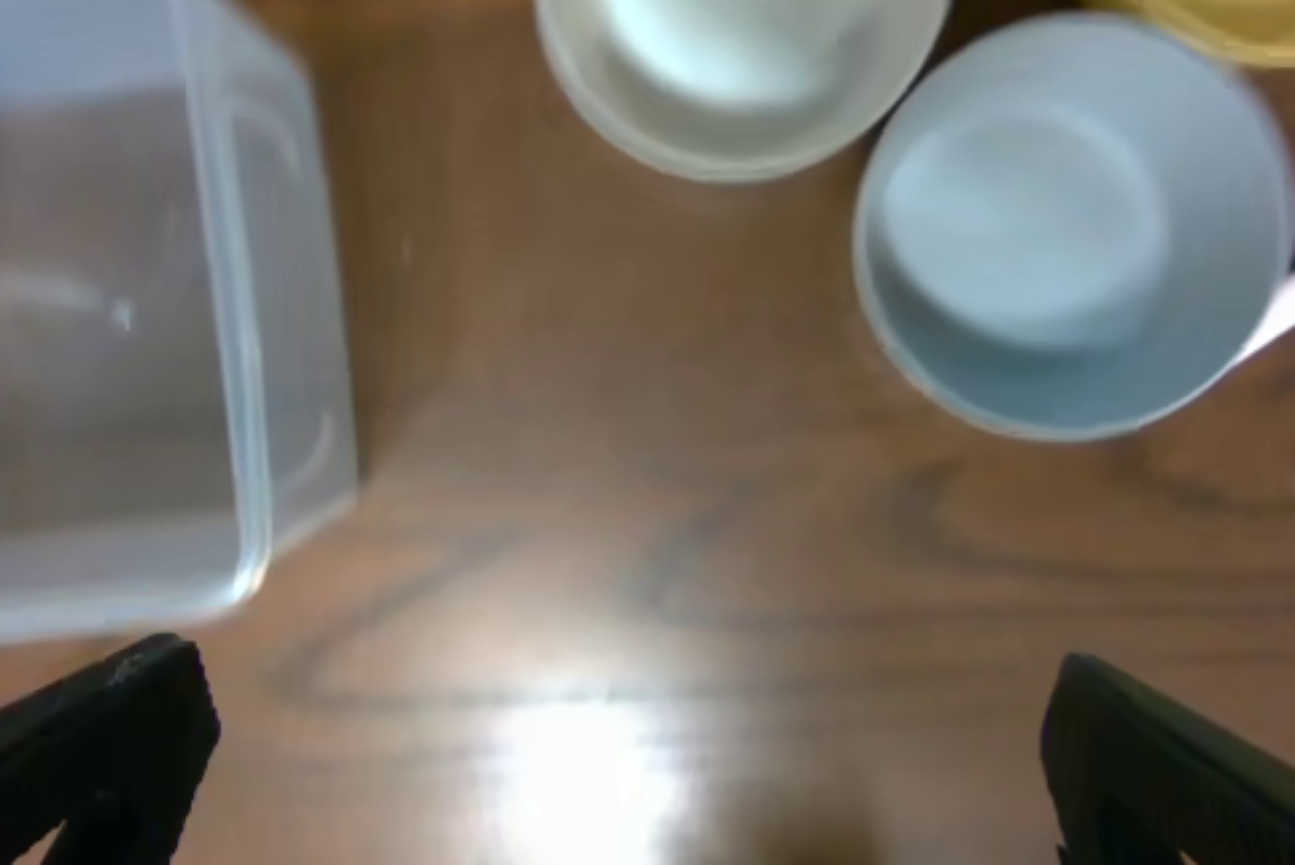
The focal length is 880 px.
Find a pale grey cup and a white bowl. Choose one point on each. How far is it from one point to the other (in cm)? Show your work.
Pale grey cup: at (1080, 208), depth: about 29.0 cm
White bowl: at (739, 28), depth: about 29.8 cm
Offset across the image: about 13.0 cm
Depth offset = 29.8 - 29.0 = 0.8 cm
Total distance = sqrt(offset across the image^2 + depth offset^2) = sqrt(13.0^2 + 0.8^2) = 13.0 cm
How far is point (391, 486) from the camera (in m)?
0.322
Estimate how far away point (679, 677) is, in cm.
31.7
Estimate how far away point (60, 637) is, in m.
0.340
